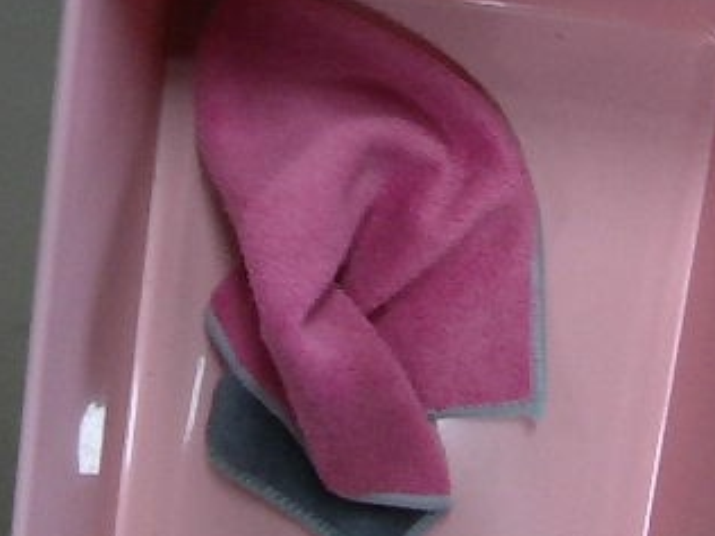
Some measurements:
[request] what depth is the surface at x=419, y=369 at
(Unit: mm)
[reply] 440 millimetres.
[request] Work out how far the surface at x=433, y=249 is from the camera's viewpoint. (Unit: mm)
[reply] 417 millimetres.
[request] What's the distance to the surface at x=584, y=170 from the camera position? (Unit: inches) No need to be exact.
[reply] 17 inches.
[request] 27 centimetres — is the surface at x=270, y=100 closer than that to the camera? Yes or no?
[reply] No.
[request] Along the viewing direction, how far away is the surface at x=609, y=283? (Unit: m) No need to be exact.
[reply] 0.44 metres.
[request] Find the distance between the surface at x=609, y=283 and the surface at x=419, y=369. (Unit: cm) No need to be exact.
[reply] 9 centimetres.
